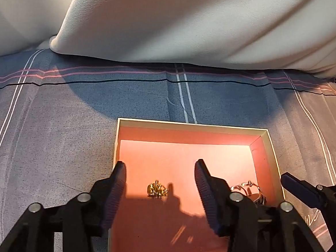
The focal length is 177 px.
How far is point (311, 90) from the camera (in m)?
0.359
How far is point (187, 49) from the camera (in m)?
0.211
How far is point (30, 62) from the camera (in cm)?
27.8
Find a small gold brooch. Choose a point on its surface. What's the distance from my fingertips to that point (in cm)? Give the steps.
Where the fingertips would meet: pixel (160, 164), depth ≈ 13.1 cm
Small gold brooch: pixel (157, 189), depth ≈ 19.4 cm
Ahead = object depth − fingertip depth = 19.4 − 13.1 = 6.3 cm
Right of the fingertips ≈ -0.4 cm
Down from the fingertips ≈ 4.8 cm
Distance = √(ahead² + right² + down²) = √(6.3² + (-0.4)² + 4.8²) = 7.9 cm
